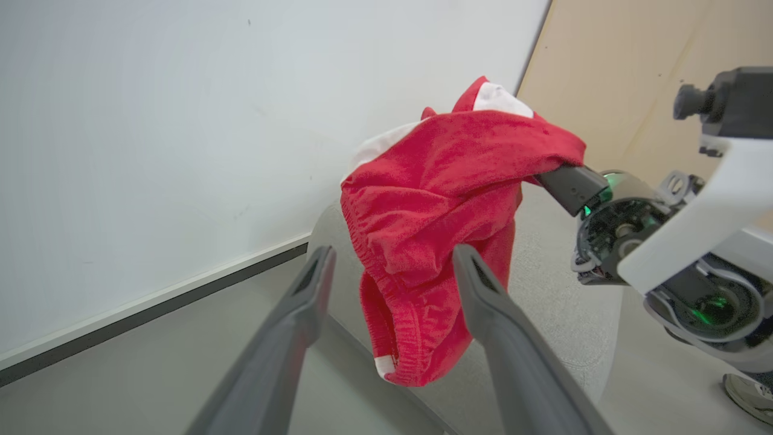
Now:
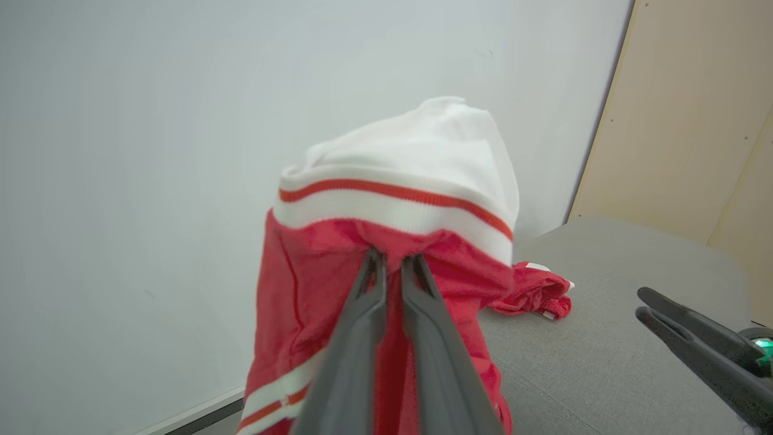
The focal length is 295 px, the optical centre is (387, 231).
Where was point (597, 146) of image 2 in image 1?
[522, 79]
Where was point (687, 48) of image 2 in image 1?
out of view
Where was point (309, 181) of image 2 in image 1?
moved
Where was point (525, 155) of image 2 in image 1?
[451, 78]
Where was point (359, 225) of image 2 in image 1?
moved
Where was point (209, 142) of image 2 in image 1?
out of view
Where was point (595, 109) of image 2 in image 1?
[525, 41]
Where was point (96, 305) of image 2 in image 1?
out of view
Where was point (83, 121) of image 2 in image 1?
out of view
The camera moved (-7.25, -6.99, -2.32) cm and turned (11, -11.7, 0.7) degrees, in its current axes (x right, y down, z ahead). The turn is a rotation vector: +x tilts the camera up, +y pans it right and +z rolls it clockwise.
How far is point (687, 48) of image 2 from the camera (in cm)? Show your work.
Match in image 1: out of view, so can't triangulate
Depth ~ 103.9 cm
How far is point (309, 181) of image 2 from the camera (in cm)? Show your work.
Match in image 1: it moved, so can't triangulate
Depth ~ 9.8 cm
